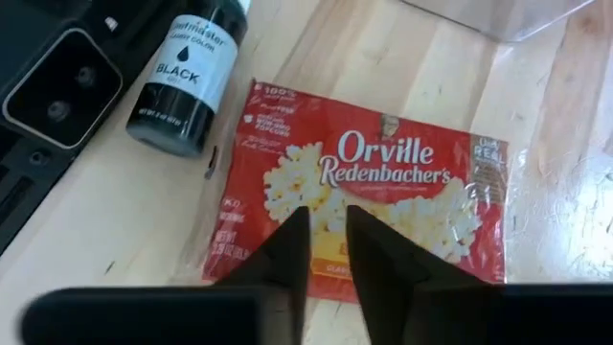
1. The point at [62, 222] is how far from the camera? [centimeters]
14.9 cm from the camera.
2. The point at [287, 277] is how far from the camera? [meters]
It's 0.062 m away.
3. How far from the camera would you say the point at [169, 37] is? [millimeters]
145 mm, roughly.
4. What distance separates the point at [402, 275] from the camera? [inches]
2.4 in.
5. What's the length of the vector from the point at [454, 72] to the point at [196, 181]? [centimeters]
They're about 17.9 cm apart.
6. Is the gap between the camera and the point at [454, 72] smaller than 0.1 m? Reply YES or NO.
NO
